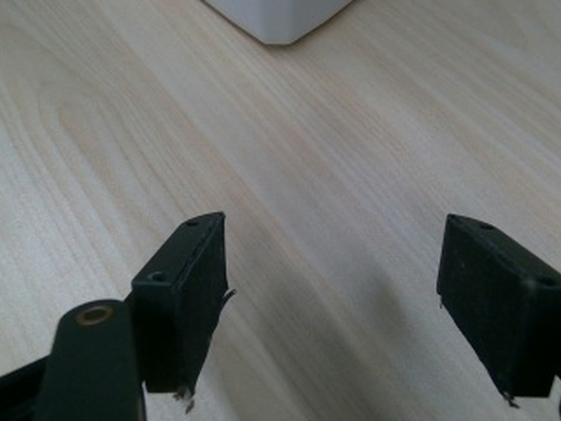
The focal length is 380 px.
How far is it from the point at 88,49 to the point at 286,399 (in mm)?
153

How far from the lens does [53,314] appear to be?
0.406ft

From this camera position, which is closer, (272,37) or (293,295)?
(293,295)

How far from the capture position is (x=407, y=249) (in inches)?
5.12

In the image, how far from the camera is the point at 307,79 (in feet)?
0.50

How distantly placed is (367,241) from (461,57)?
3.66 inches

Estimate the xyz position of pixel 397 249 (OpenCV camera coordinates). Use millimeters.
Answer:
(40, 14, 130)

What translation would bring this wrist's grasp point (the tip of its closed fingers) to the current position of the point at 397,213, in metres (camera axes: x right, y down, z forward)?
(0.028, -0.006, 0.023)

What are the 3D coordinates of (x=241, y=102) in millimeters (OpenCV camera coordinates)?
(-15, -42, 150)

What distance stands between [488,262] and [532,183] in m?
0.09

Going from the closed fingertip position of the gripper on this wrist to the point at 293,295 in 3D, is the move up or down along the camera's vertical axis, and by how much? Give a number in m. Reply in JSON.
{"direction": "down", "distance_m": 0.021}

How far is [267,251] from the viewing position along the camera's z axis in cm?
13.0

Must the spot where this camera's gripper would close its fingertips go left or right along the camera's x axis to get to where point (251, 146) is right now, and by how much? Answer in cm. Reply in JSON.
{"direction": "left", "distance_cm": 2.4}

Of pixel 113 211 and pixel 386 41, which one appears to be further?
pixel 386 41

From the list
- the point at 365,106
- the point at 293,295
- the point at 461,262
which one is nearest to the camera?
the point at 461,262

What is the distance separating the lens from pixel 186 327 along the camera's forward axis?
0.227 ft

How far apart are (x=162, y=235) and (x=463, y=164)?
4.45 inches

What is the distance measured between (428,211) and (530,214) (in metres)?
0.04

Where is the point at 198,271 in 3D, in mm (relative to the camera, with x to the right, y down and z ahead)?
(-16, 12, 76)

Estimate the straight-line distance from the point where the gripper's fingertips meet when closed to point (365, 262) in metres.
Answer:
0.03

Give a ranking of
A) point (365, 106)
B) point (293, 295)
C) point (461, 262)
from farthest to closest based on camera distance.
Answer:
1. point (365, 106)
2. point (293, 295)
3. point (461, 262)

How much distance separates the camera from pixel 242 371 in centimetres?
11.8

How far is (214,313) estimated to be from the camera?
8.8 cm

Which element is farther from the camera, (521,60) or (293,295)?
(521,60)

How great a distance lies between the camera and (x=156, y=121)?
14.7cm

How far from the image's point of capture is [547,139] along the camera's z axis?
0.14 m

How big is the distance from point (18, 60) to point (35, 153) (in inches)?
1.76
